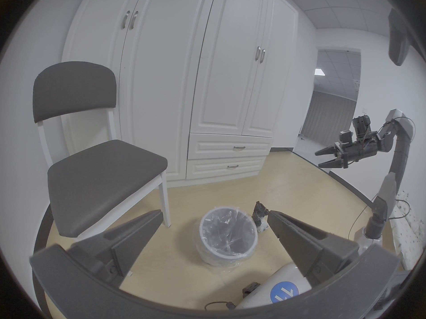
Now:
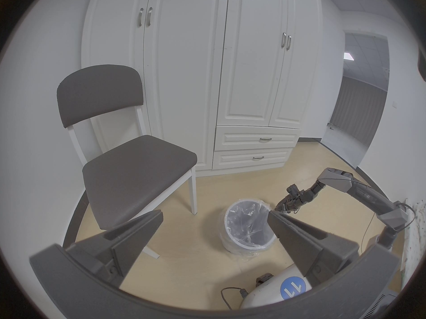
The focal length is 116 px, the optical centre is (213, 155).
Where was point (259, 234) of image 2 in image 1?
[239, 242]
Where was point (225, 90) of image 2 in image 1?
[199, 98]
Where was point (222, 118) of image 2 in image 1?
[195, 125]
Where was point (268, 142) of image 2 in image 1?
[241, 150]
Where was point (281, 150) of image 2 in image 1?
[255, 158]
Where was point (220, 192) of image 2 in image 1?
[195, 202]
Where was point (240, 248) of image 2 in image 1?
[220, 259]
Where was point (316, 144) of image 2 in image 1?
[288, 153]
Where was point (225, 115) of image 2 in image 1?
[198, 123]
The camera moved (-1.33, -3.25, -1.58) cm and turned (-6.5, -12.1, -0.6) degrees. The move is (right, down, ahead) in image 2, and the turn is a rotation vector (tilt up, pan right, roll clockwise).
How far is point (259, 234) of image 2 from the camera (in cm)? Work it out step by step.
In image 1: (239, 242)
Lens distortion: too large to triangulate
Depth by eye: about 47.5 cm
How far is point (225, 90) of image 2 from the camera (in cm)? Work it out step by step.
In image 1: (199, 98)
Lens distortion: too large to triangulate
Depth by eye: about 60.1 cm
